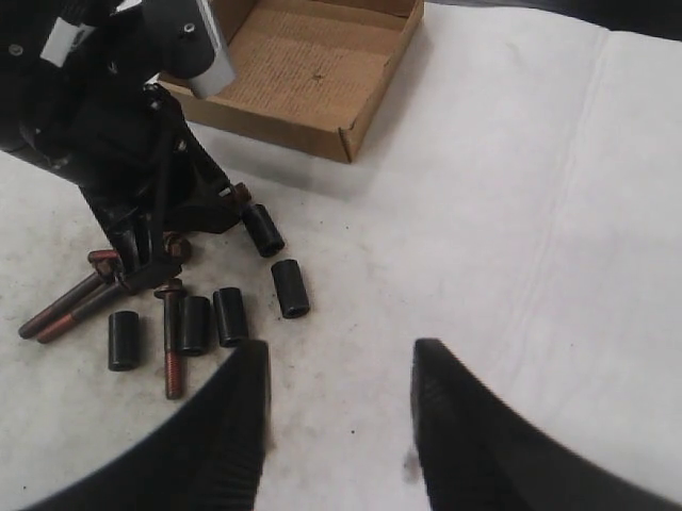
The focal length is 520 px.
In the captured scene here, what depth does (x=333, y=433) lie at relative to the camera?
0.291 metres

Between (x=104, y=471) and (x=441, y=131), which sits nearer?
(x=104, y=471)

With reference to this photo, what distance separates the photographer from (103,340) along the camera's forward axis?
342mm

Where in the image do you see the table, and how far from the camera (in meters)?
(512, 213), 0.331 meters

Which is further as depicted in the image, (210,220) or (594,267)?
(210,220)

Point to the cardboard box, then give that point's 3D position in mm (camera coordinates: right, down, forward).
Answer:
(310, 64), at (-25, -133, 417)

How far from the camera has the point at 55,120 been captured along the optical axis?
0.739ft

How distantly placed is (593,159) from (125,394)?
1.081 feet

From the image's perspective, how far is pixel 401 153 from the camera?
1.202ft

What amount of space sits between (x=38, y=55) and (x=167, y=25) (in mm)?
54

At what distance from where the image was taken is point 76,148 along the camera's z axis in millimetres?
238

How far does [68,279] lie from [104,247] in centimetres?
3.2

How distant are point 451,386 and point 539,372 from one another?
0.717ft

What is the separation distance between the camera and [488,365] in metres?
0.293

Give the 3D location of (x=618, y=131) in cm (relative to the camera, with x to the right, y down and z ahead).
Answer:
(18.1, -6.5, 34.4)

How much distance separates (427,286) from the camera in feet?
1.047

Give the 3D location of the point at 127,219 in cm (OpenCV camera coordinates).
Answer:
(-11.1, -0.6, 27.1)

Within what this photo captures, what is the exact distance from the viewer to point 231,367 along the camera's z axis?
0.099 metres

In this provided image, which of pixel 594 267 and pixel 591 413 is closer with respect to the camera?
pixel 591 413
